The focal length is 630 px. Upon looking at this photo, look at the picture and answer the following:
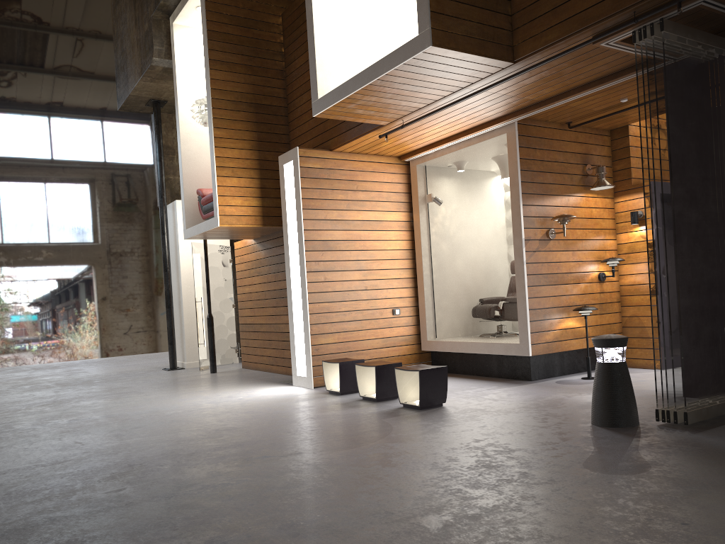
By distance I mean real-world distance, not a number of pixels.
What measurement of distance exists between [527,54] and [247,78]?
15.7 ft

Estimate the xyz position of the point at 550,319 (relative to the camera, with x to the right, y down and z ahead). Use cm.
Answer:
(222, 19, 742)

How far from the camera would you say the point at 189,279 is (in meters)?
12.0

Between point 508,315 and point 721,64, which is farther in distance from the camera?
point 508,315

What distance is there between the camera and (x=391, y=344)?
8.64 meters

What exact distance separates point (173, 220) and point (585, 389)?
856 cm

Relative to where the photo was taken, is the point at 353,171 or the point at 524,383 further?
the point at 353,171

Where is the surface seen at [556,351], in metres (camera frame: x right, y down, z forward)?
(2.29, 0.57, 7.42)

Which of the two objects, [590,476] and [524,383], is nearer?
[590,476]

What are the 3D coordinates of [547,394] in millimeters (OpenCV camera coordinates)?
(1893, 935, 6411)

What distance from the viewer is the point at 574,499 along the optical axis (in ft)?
10.5

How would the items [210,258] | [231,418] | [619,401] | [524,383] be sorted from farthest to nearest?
1. [210,258]
2. [524,383]
3. [231,418]
4. [619,401]

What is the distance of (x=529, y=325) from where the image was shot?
7.20 m

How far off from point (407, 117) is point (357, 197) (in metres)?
1.72

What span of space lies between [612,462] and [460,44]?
11.3ft

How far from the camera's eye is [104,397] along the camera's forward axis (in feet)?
27.6

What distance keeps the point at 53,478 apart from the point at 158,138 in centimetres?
889

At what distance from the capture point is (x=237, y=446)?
4920mm

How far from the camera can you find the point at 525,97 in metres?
6.46

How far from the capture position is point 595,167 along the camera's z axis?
7707 millimetres

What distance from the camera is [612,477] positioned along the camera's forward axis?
352 centimetres

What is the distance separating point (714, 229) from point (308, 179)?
4.78 meters

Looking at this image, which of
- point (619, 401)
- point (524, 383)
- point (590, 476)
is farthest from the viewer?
point (524, 383)
